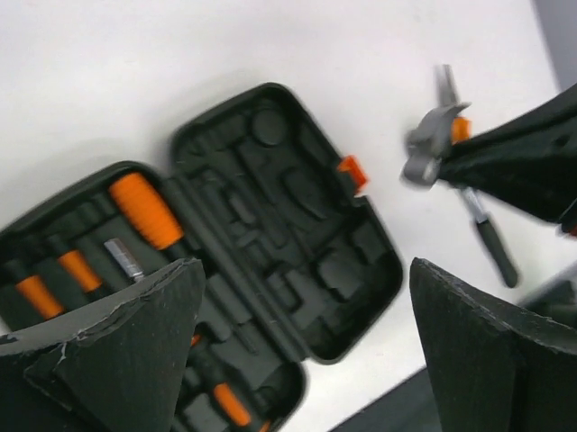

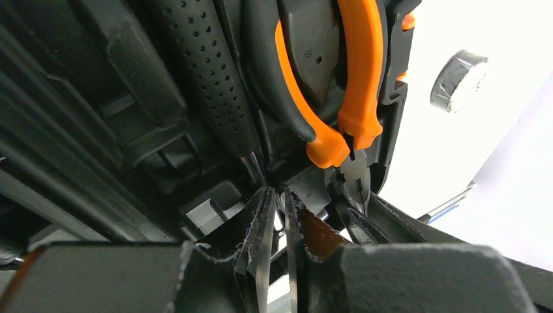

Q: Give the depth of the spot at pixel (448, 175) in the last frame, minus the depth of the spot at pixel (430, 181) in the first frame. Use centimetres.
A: 22.9 cm
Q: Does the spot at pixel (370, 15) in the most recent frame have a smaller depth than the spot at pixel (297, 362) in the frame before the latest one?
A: yes
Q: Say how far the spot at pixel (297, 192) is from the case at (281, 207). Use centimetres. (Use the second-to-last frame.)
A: 2.2 cm
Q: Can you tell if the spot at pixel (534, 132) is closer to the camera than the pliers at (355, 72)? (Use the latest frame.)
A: no
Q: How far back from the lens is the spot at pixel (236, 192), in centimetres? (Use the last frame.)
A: 14.8 cm
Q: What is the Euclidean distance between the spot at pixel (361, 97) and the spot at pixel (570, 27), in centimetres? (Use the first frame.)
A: 48.4 cm
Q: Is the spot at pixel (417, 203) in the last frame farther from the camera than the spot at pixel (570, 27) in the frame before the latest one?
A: no
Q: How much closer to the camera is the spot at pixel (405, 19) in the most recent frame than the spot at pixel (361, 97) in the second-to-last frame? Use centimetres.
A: 33.9 cm
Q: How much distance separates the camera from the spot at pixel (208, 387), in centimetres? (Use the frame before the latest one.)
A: 32.0 cm
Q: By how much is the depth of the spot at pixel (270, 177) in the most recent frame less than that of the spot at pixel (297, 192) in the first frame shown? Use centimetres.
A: 24.3 cm
